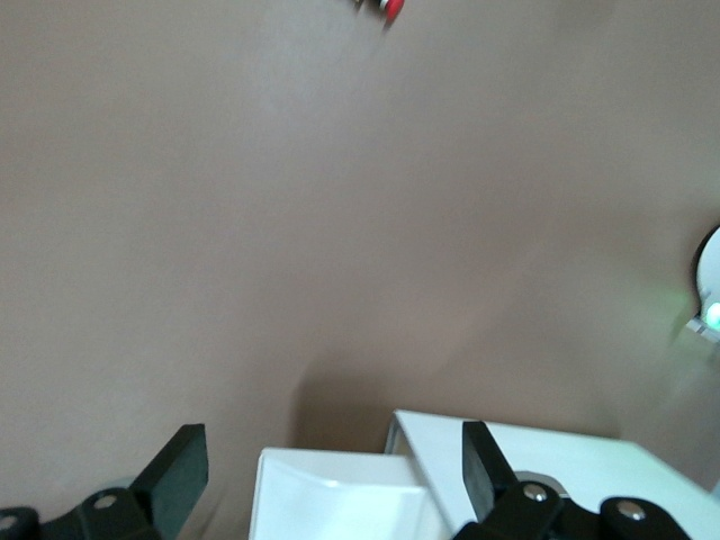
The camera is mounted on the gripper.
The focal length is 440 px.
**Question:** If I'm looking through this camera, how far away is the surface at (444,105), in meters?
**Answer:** 0.498 m

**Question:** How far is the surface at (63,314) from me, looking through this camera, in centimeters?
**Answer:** 47.2 cm

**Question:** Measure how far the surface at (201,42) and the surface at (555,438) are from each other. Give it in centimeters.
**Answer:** 63.0 cm

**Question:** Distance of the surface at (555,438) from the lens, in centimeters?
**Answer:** 56.6 cm

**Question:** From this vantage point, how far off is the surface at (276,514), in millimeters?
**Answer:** 464 mm

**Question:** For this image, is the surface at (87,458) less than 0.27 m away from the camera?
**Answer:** no

